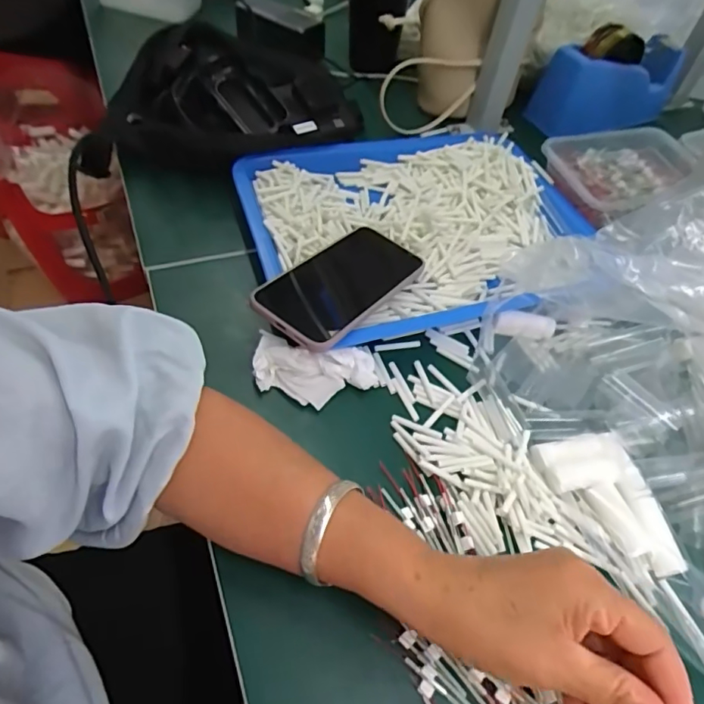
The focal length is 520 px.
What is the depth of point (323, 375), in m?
0.385
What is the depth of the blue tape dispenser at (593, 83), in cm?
67.2
